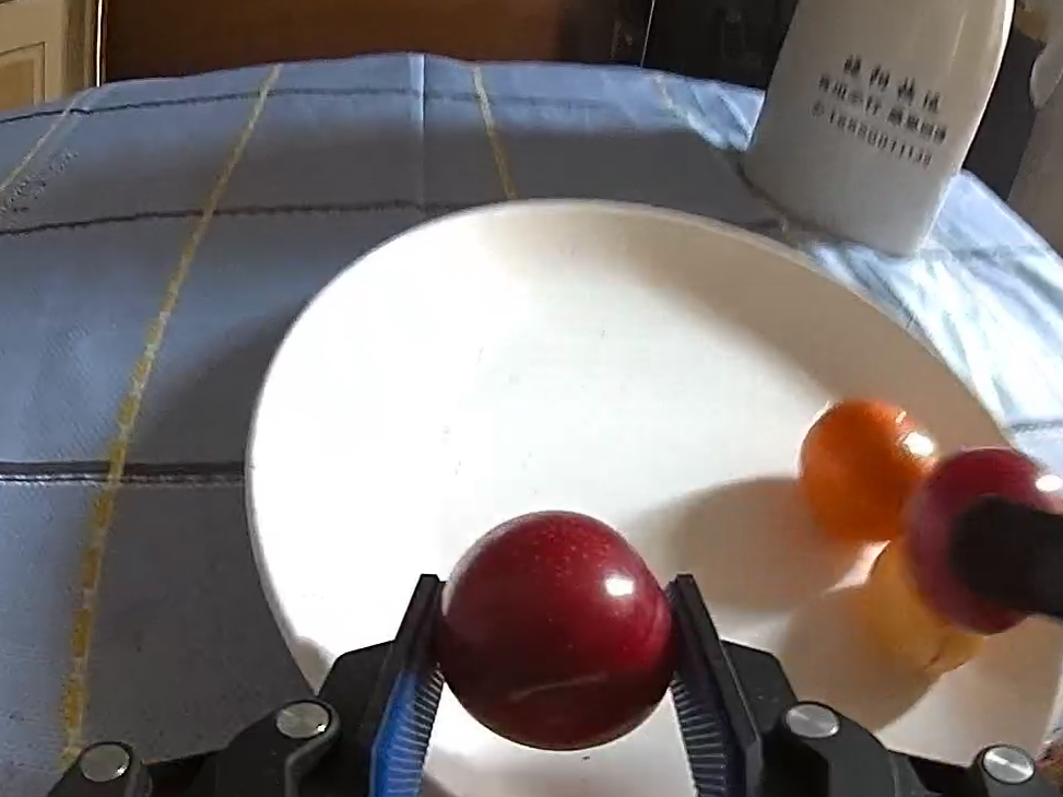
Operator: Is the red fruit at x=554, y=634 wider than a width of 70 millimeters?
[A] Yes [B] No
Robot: B
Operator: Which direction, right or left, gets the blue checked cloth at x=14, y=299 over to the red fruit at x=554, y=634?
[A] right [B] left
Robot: A
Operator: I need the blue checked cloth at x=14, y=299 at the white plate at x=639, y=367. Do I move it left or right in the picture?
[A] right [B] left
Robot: A
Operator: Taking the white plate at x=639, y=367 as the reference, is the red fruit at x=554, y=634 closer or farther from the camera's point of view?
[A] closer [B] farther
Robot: A
